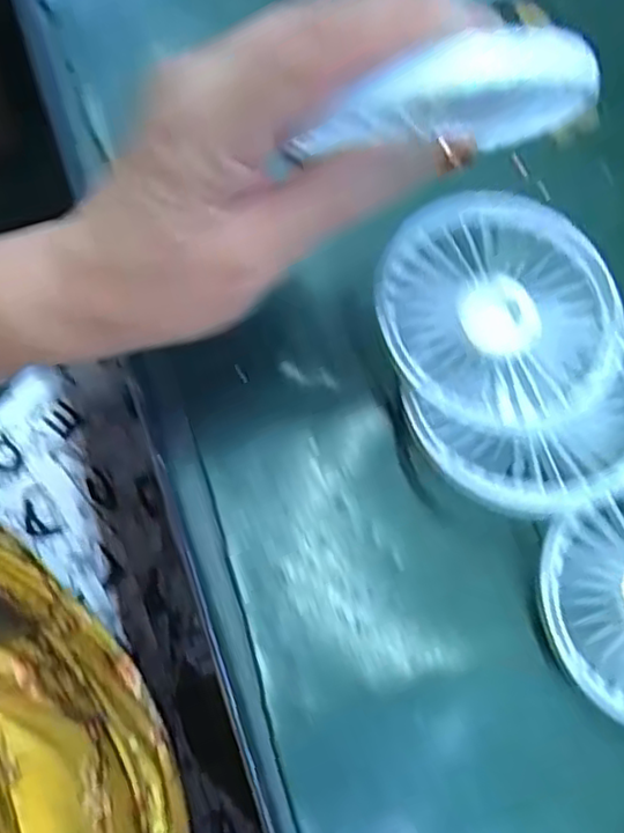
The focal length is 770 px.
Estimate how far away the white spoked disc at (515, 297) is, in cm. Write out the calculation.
Edge pixels: (375, 311), (623, 312)
True size ≈ 9.2 cm
Size in pixels = √((623 − 375)² + (312 − 311)²) = 248 px
Distance = focal length × true size / size in pixels = 770 × 9.2 / 248 = 28.6 cm
